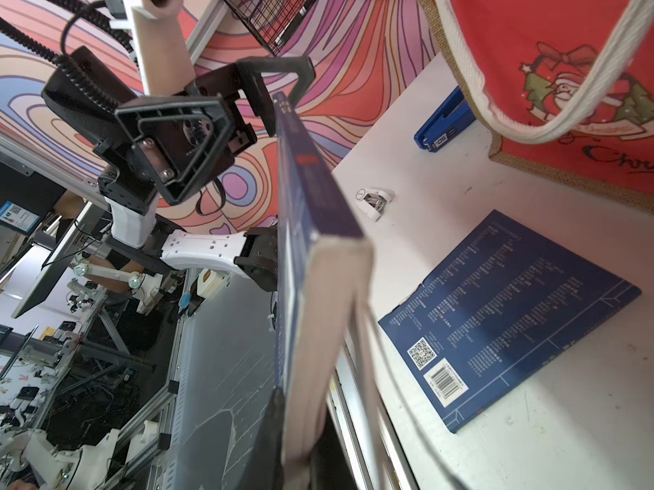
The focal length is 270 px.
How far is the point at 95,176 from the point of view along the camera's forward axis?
0.580m

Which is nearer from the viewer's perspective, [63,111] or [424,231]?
[63,111]

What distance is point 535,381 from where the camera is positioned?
0.258 meters

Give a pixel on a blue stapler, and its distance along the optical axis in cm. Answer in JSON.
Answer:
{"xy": [445, 122], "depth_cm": 45.3}

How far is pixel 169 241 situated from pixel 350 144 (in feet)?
1.610

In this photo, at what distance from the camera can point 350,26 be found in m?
0.596

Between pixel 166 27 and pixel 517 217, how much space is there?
1.266ft

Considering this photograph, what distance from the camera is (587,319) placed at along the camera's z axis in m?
0.256

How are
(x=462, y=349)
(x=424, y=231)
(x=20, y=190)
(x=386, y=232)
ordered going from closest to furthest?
(x=462, y=349) → (x=424, y=231) → (x=386, y=232) → (x=20, y=190)

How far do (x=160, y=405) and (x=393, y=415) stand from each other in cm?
65.0

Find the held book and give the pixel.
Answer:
[315, 254]

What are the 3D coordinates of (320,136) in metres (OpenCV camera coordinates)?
(-0.021, -0.256, 0.698)

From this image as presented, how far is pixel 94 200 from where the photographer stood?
1.932 ft

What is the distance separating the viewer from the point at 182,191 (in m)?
0.198

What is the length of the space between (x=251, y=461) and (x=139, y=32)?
256 mm

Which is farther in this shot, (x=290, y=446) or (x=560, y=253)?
(x=560, y=253)

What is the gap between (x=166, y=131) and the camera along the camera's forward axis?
0.183 m

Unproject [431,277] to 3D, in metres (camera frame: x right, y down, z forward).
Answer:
(0.132, 0.039, 0.368)

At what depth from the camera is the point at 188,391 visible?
2.099ft

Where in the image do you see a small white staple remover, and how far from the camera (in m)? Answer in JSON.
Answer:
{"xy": [373, 201], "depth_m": 0.490}
